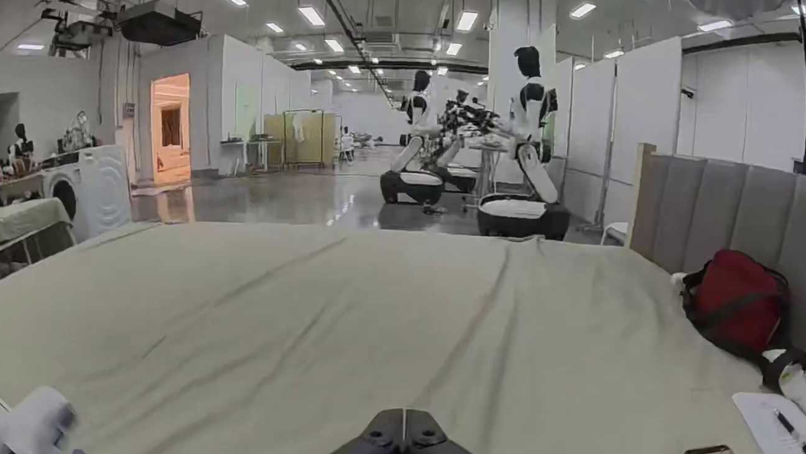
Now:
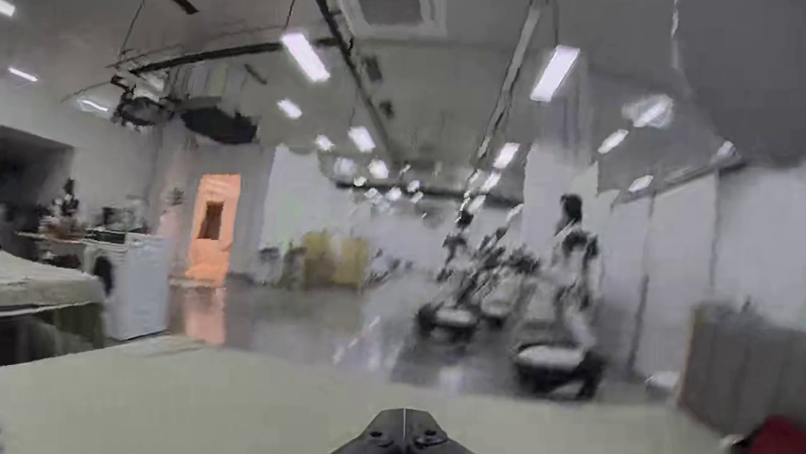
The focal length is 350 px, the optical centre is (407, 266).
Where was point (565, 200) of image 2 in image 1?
[521, 52]
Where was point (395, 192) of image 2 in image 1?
[354, 68]
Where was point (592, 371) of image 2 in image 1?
[555, 226]
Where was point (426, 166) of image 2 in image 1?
[385, 39]
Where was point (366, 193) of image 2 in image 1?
[325, 72]
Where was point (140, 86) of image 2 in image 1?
[73, 12]
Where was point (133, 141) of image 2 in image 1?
[75, 69]
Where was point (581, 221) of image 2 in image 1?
[539, 76]
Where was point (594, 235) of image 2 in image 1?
[551, 89]
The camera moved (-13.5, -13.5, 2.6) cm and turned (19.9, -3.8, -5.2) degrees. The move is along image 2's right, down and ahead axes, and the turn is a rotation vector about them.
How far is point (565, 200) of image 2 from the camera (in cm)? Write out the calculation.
Same point in image 1: (521, 52)
Lens distortion: too large to triangulate
Estimated depth ≈ 261.0 cm
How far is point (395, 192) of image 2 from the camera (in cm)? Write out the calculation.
Same point in image 1: (354, 68)
Lens distortion: too large to triangulate
Estimated depth ≈ 745.0 cm
